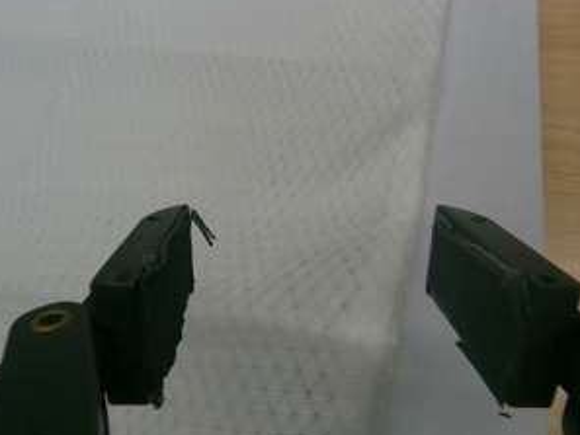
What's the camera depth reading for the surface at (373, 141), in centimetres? 19.4 centimeters
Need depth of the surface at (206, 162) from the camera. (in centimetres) 19.9 centimeters
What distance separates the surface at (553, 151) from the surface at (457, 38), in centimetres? 7.1 centimeters
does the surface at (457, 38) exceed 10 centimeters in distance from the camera yes
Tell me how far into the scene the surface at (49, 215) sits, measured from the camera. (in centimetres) 19.9 centimeters
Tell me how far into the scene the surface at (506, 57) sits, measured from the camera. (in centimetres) 20.8 centimeters
